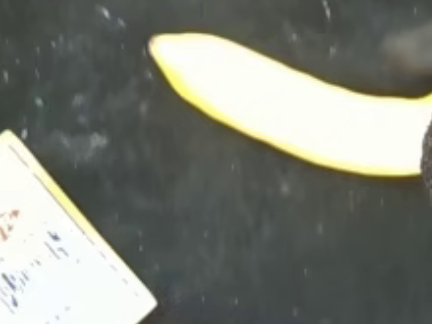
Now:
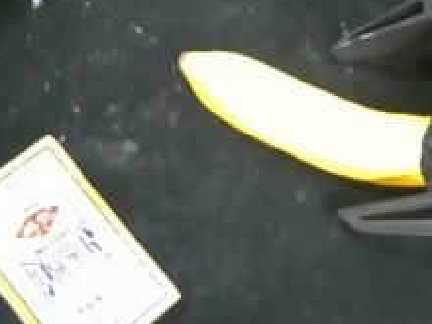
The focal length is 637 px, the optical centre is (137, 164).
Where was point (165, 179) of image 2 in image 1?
[138, 175]
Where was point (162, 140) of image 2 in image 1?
[133, 132]
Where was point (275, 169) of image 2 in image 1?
[256, 160]
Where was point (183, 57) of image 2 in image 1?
[154, 42]
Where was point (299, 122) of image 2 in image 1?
[281, 109]
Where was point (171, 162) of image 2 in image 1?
[144, 155]
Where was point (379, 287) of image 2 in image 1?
[369, 284]
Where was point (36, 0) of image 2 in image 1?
out of view
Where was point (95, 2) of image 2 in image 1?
out of view
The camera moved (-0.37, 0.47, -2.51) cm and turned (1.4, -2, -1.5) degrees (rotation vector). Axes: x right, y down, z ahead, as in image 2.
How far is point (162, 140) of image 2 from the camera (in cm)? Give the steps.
In image 1: (133, 132)
Lens distortion: small
With the camera's turn undone = (133, 132) rotated by (-1.4, 2, 1.5) degrees = (156, 148)
Parallax in y = 148 - 140 = 8 px, too small to triangulate
Depth by eye: about 32.3 cm
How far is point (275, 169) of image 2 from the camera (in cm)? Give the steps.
In image 1: (256, 160)
Lens distortion: small
With the camera's turn undone = (256, 160) rotated by (-1.4, 2, 1.5) degrees = (279, 179)
Parallax in y = 179 - 169 = 10 px
Pixels from centre = 179 - 164 = 15 px
Depth = (focal length * move down - pixels from centre * move ahead) / parallax = (637 * 0.47 - 15 * (-2.51)) / 10 = (299.39 - (-37.65)) / 10 = 337.04 / 10 = 33.7 cm
